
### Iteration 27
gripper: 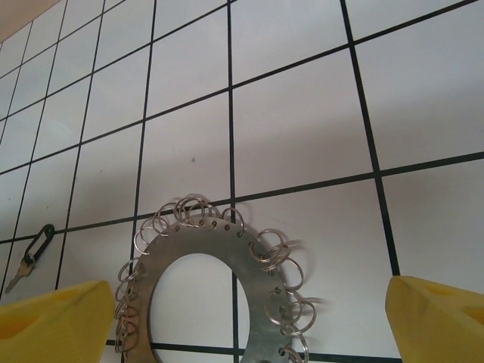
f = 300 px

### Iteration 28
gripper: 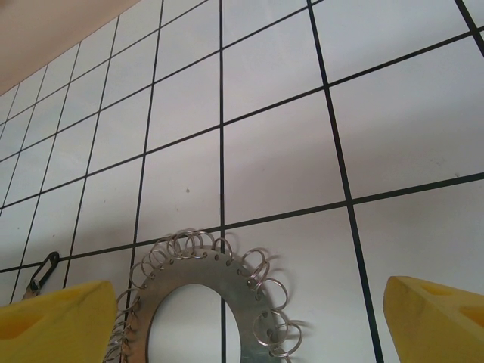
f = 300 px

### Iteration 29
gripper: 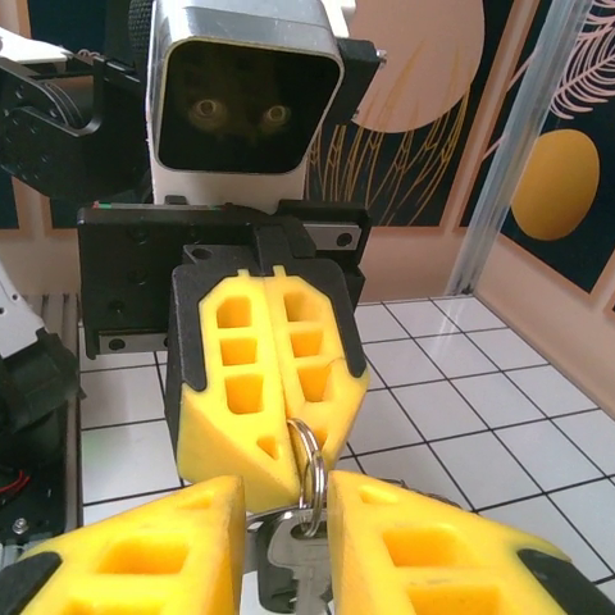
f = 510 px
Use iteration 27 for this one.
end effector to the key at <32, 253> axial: 7.2 in.
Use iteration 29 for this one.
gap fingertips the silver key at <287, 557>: 2.1 in.
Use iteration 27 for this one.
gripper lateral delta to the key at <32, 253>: Left: 9.0 in.
